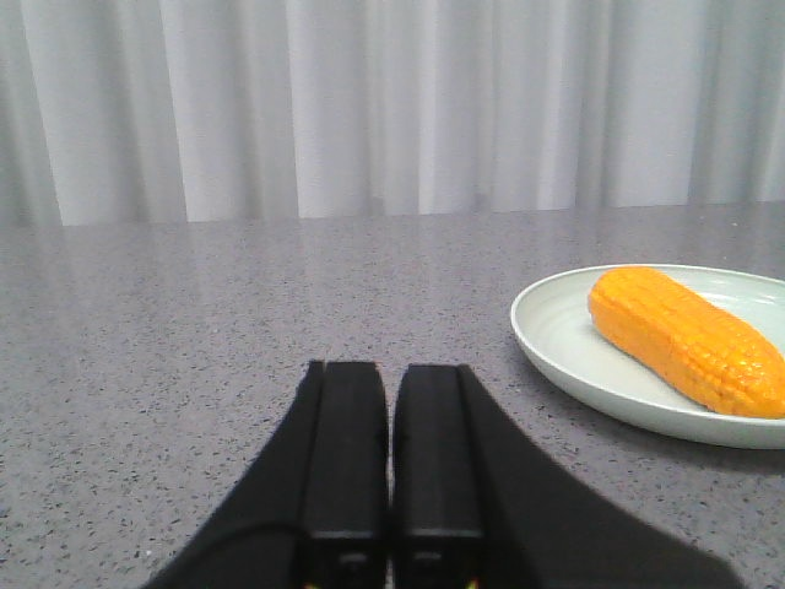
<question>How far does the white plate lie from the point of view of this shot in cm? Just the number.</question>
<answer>38.4</answer>
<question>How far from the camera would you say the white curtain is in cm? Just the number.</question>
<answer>69.7</answer>
